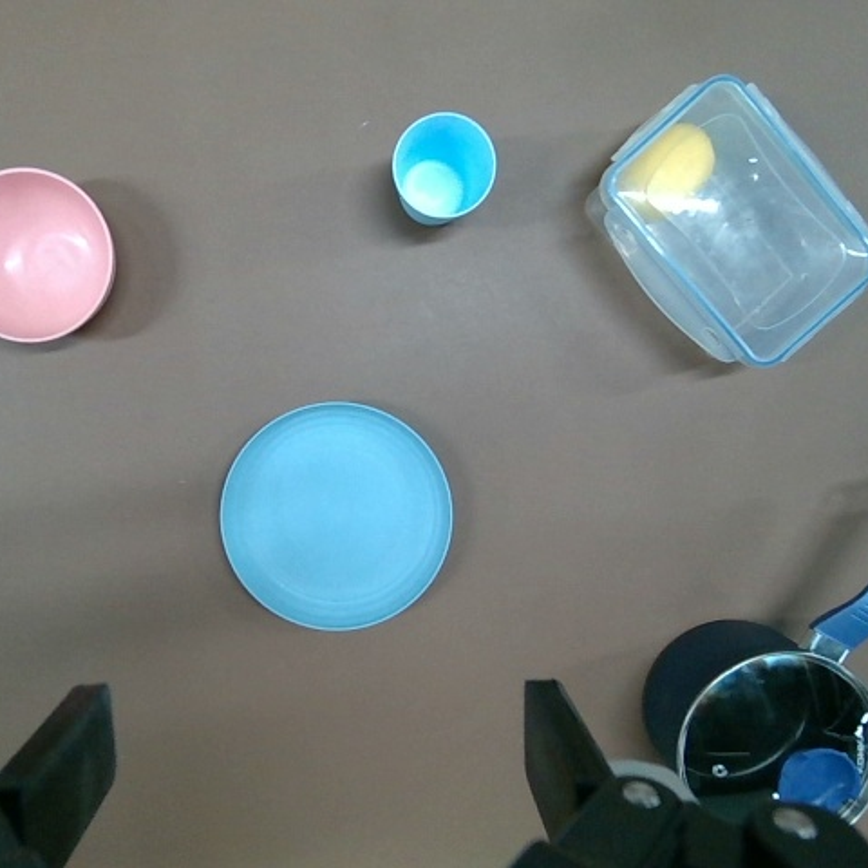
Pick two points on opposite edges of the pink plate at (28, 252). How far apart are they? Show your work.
Actual span ≈ 13.7 cm
Edge pixels: (27, 169), (27, 340)
Span in pixels = 340 - 169 = 171 px
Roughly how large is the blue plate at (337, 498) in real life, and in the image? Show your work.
Actual span ≈ 20.2 cm
Edge pixels: (221, 517), (451, 517)
Span in pixels = 451 - 221 = 230 px
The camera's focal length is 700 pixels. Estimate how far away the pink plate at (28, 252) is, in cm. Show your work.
Depth = focal length × actual span / span in pixels = 700 × 13.7 / 171 = 56.1 cm
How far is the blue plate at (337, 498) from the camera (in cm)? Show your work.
Depth = focal length × actual span / span in pixels = 700 × 20.2 / 230 = 61.5 cm
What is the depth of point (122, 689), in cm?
63.8
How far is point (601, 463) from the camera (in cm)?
62.3
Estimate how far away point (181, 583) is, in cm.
63.0
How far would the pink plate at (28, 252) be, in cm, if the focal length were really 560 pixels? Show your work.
Depth = focal length × actual span / span in pixels = 560 × 13.7 / 171 = 44.9 cm
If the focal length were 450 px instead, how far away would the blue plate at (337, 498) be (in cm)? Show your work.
Depth = focal length × actual span / span in pixels = 450 × 20.2 / 230 = 39.5 cm
